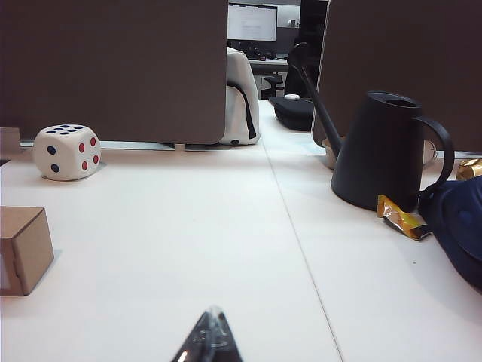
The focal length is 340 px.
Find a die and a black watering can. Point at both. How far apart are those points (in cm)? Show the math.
Die: pixel (65, 148), depth ≈ 56.9 cm
Black watering can: pixel (379, 156), depth ≈ 52.7 cm
Gap in the image plane ≈ 50.2 cm
Depth gap = 56.9 − 52.7 = 4.2 cm
Straight-line distance = √(gap in the image plane² + depth gap²) = √(50.2² + 4.2²) = 50.4 cm
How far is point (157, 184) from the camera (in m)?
0.602
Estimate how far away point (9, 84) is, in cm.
67.8
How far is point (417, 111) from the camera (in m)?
0.507
